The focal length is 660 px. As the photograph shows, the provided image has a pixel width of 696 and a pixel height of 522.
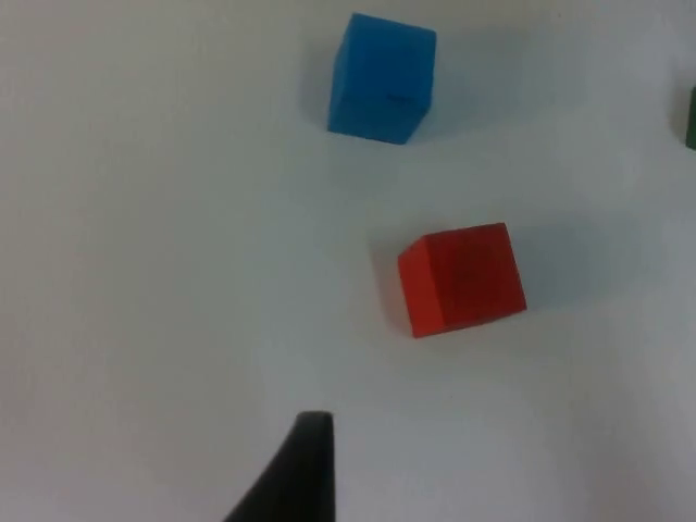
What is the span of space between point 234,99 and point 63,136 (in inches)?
3.74

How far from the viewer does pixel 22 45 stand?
0.370 m

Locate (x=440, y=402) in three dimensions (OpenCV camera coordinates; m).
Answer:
(0.050, 0.072, 0.371)

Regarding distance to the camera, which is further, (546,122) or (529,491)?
(546,122)

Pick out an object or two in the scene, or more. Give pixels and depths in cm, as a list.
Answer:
- red cube (462, 278): 34.2 cm
- blue cube (381, 79): 35.9 cm

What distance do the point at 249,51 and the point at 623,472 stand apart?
328 mm

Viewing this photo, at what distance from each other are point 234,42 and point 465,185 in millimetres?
163

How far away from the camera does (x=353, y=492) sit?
13.71 inches

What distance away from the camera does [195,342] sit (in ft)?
1.147

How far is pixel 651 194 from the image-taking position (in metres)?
0.438

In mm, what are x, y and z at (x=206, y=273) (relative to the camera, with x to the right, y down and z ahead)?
(-79, 0, 360)

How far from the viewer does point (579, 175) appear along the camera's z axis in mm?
429

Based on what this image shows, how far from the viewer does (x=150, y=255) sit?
14.01 inches

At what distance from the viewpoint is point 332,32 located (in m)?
0.417

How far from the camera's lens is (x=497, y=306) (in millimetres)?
343

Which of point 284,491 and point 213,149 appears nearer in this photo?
point 284,491

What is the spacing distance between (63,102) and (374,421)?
9.53 inches

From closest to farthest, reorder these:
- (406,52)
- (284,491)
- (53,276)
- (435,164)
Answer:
(284,491) < (53,276) < (406,52) < (435,164)
